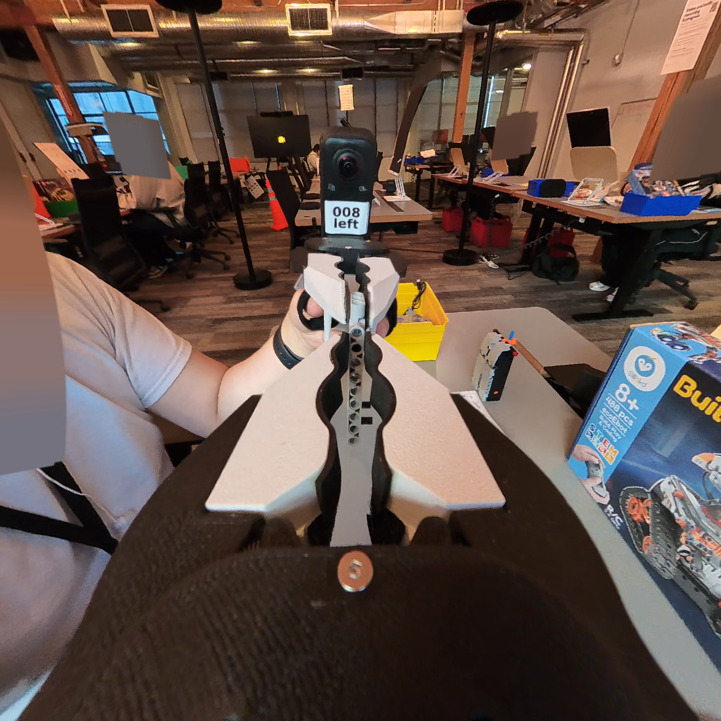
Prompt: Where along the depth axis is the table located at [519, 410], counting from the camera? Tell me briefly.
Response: Looks like 53.3 cm.

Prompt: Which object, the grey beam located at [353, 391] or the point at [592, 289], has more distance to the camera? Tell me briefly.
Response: The point at [592, 289], by depth.

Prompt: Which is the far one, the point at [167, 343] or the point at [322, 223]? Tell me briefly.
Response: The point at [167, 343].

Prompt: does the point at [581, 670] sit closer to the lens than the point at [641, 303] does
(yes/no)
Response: Yes

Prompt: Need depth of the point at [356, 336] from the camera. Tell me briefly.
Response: Maybe 14.3 cm.

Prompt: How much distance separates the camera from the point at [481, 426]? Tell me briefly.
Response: 8.3 cm from the camera.

